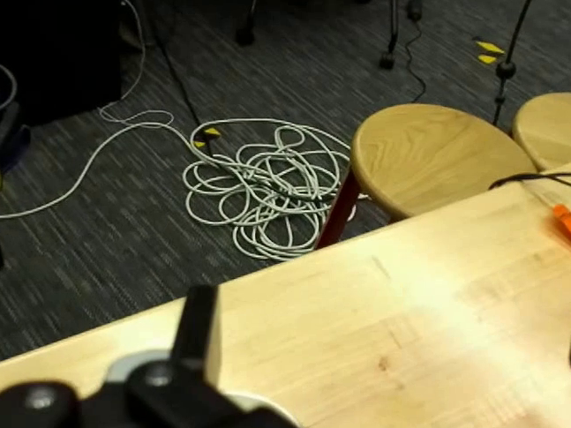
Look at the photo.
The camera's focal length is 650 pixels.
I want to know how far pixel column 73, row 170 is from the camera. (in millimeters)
Approximately 2224 mm.
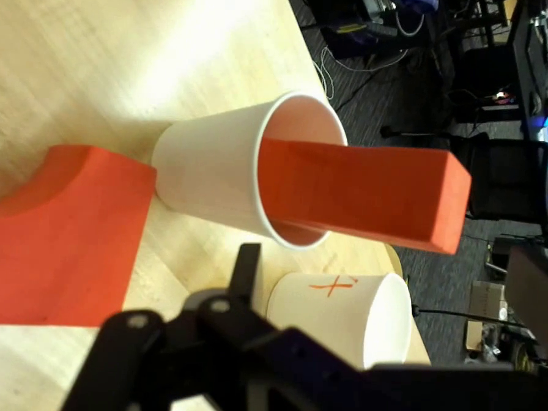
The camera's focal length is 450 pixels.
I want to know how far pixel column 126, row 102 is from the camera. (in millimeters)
Approximately 246 mm.
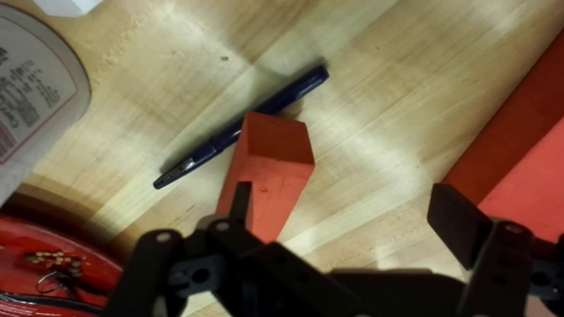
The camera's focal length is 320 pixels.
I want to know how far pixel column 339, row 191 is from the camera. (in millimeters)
Approximately 244 mm.
